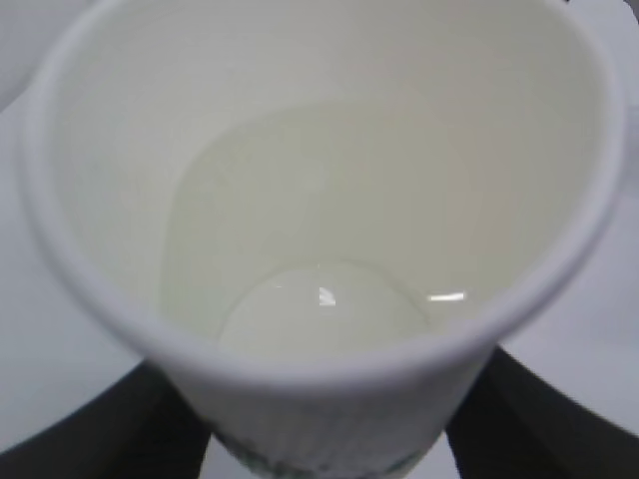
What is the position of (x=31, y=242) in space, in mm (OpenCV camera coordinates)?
(-201, 14, 345)

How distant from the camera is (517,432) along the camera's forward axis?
79 millimetres

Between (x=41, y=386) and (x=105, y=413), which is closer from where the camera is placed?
(x=105, y=413)

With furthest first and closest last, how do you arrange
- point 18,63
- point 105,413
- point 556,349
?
point 18,63
point 556,349
point 105,413

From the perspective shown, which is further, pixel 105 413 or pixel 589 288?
pixel 589 288

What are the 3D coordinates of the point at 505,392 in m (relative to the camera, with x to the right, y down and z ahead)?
(0.031, 0.029, 0.084)

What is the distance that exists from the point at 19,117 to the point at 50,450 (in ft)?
1.558

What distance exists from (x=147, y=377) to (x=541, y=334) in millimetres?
241

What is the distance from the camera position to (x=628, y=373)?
25.5 centimetres

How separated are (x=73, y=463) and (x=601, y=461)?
7.1 centimetres

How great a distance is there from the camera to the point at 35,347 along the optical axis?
28.8 centimetres

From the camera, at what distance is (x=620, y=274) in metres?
0.296

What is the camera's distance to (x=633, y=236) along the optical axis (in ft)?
1.037

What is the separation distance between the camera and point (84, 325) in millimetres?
296

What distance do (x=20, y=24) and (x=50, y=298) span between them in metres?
0.363

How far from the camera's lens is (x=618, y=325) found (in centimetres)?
27.4

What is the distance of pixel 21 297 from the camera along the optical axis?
0.313 m

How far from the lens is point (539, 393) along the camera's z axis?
0.082 m

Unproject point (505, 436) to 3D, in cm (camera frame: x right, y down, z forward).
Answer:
(3.1, 3.6, 8.4)

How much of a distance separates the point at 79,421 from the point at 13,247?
0.321 meters

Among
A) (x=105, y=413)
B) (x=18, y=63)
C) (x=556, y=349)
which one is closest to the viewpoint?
(x=105, y=413)

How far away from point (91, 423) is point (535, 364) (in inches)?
9.53

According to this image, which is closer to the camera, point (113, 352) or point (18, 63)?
point (113, 352)
